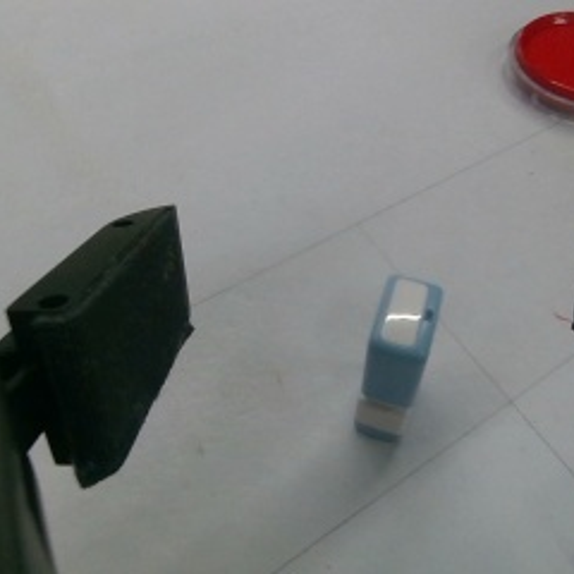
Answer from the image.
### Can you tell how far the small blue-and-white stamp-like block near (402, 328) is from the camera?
121 millimetres

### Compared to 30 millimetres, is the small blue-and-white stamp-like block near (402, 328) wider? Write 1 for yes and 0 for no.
0

